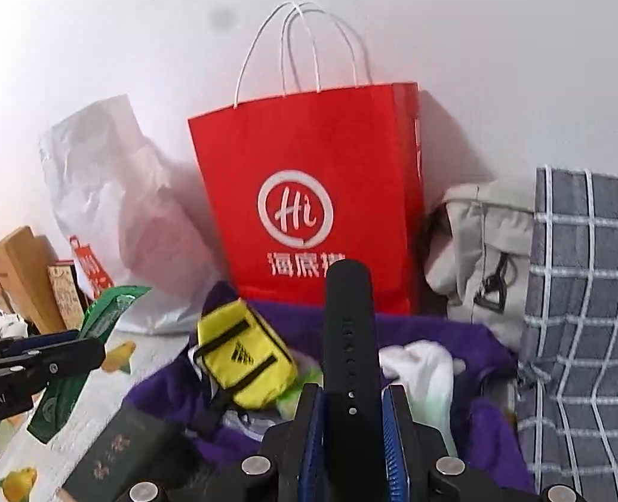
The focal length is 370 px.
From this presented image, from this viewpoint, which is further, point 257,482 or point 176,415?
point 176,415

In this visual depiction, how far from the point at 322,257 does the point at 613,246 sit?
0.289m

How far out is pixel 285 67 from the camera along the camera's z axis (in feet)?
1.414

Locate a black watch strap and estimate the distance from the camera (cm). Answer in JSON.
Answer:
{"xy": [350, 336], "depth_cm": 12.6}

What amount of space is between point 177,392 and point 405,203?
0.308 m

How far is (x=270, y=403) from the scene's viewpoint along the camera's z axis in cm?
32.0

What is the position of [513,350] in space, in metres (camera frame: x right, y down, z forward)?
(0.211, 0.099, 0.329)

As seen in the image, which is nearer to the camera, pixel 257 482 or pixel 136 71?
pixel 257 482

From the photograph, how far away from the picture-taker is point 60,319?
2.826 feet

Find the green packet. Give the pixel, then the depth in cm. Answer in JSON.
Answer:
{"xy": [107, 308], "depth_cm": 21.0}

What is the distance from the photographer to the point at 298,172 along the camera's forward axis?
1.179 ft

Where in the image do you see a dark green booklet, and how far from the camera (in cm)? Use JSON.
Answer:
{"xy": [125, 458], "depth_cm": 24.6}

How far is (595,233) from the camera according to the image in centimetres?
23.2

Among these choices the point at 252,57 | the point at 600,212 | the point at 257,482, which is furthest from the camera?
the point at 252,57

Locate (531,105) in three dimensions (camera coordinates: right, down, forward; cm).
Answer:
(24.6, -17.8, 34.5)

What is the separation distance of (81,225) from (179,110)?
228 millimetres

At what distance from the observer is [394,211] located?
343mm

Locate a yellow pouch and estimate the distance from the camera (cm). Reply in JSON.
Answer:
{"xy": [244, 362], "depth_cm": 34.7}

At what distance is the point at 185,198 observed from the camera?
0.580 m

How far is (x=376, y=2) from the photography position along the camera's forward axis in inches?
13.96

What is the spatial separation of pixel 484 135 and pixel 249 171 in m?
0.269
